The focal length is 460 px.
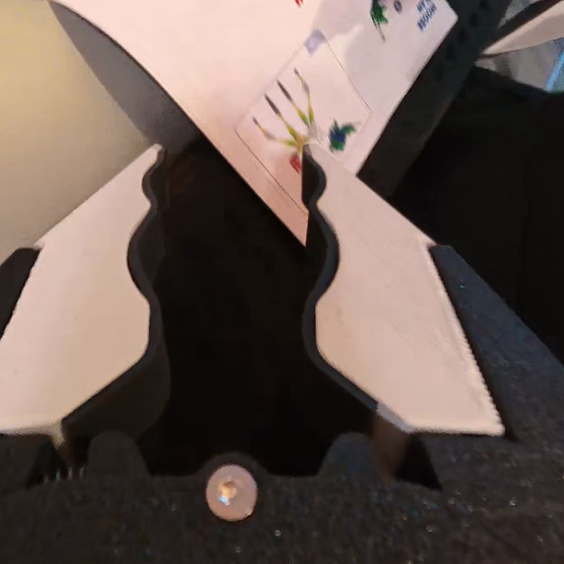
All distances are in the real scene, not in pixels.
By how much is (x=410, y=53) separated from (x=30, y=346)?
250 mm

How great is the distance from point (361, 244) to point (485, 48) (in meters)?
0.13

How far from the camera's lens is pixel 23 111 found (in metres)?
0.14

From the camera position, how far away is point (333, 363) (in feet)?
0.24

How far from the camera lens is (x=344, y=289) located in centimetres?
8.6

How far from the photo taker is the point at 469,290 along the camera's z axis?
0.288 ft

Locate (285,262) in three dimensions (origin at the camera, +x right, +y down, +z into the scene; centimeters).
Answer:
(0.0, -1.1, 20.0)

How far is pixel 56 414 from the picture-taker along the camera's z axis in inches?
2.55

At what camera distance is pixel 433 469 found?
6.4cm

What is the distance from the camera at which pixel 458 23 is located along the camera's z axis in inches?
10.89

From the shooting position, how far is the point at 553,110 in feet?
0.86

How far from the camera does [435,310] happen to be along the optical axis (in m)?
0.08

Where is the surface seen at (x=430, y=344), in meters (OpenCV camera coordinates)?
(0.023, 0.009, 0.078)

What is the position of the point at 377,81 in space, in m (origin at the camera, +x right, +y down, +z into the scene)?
(0.049, -0.106, 0.230)

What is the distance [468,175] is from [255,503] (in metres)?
0.24
